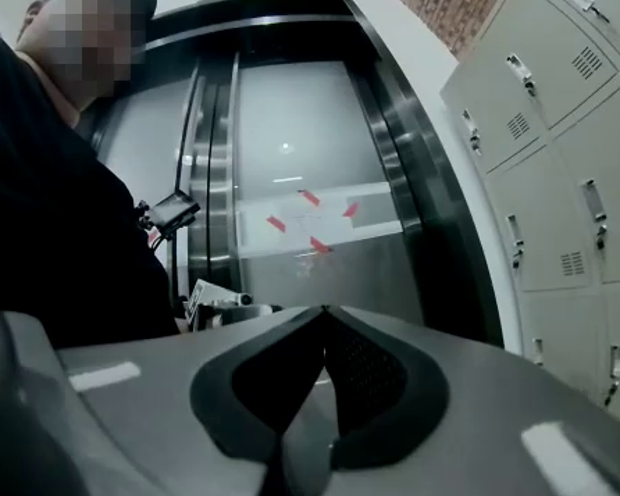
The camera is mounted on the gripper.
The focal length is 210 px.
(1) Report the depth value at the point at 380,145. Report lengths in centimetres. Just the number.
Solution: 88.8
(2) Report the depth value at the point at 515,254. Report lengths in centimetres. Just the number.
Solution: 53.6
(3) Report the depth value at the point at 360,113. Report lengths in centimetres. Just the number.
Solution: 92.8
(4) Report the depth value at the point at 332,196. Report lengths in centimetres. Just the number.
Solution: 85.8
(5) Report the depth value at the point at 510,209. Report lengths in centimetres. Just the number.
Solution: 51.2
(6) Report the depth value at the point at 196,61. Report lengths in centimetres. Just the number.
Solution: 91.4
